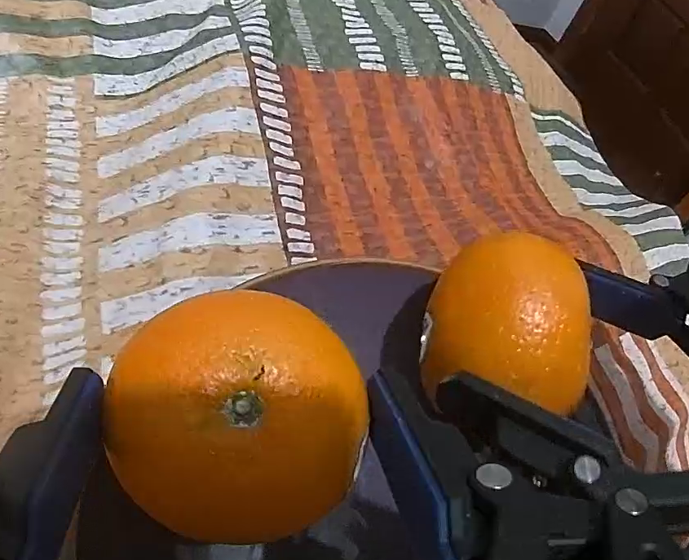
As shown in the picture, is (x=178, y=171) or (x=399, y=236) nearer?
(x=178, y=171)

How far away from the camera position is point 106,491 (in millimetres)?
120

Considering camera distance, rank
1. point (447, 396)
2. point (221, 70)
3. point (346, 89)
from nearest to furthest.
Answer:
1. point (447, 396)
2. point (221, 70)
3. point (346, 89)

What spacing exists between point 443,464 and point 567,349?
0.238ft

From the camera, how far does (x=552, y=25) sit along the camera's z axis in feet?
5.97

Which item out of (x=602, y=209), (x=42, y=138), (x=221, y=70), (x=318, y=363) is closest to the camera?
(x=318, y=363)

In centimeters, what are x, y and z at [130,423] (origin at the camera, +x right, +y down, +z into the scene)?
(-4.3, 3.0, 9.3)

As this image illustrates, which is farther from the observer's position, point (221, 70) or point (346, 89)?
point (346, 89)

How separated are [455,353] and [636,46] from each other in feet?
6.55

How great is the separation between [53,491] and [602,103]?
84.68 inches

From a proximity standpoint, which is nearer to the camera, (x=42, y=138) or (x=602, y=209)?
(x=42, y=138)

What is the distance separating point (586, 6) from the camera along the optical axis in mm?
1647

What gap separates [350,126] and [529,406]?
0.17m

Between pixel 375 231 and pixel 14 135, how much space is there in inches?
6.54

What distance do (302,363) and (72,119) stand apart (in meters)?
0.17

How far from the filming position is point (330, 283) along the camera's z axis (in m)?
0.17

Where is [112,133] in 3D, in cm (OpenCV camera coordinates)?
(-10.1, -6.6, 19.9)

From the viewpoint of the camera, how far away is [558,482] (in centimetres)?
10.4

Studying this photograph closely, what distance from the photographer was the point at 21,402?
0.434 ft

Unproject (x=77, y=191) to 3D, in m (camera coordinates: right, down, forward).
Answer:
(-0.107, -0.036, 0.180)

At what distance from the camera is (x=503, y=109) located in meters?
0.31

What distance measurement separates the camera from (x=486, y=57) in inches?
12.47

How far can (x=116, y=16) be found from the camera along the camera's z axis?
0.22 m
